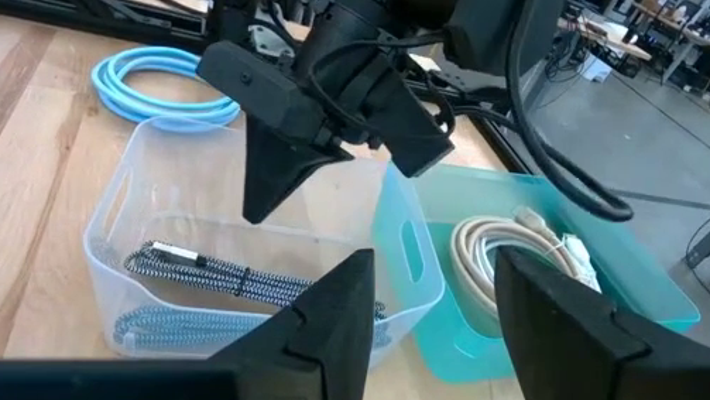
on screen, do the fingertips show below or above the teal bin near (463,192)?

below

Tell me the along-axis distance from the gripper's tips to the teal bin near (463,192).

332 millimeters

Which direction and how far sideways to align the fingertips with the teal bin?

64 millimeters to the right

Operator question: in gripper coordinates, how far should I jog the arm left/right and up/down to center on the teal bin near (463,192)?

64 millimeters to the right / 111 millimeters down

